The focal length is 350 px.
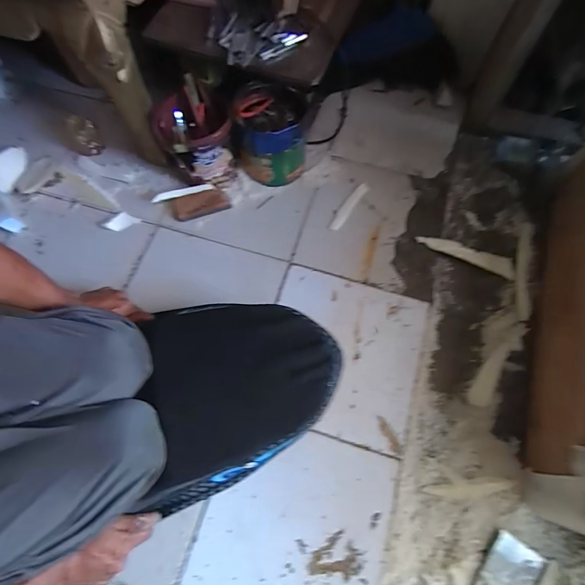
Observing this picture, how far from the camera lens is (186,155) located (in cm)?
66.7

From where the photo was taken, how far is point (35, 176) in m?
0.775

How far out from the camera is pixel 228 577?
532 millimetres

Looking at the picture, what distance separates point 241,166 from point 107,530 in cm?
69.1

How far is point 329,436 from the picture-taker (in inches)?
23.74

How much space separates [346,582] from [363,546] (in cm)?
5.5

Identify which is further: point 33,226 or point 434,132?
point 434,132

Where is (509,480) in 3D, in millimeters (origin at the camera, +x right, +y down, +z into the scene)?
(356, 307, 571)

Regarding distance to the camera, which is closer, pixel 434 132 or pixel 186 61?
pixel 186 61

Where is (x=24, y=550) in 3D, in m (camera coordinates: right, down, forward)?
(-0.287, 0.277, 0.377)

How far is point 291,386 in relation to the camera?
19.71 inches

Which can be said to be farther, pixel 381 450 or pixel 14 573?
pixel 381 450

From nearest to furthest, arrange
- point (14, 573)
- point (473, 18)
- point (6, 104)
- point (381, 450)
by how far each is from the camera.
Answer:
point (14, 573) → point (381, 450) → point (473, 18) → point (6, 104)

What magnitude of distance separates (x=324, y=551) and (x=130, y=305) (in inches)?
20.12

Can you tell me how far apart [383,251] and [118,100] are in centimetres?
56.3

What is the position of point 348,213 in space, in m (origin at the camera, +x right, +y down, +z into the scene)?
(0.122, -0.171, 0.754)

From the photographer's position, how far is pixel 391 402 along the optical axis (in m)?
0.625

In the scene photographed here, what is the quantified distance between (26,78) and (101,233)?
0.509 m

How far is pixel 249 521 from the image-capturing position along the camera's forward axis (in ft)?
1.815

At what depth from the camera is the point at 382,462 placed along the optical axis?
58.8cm

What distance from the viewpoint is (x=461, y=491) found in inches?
22.45

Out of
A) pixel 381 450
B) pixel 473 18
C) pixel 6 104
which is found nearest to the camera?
pixel 381 450

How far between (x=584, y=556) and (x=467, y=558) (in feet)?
0.589
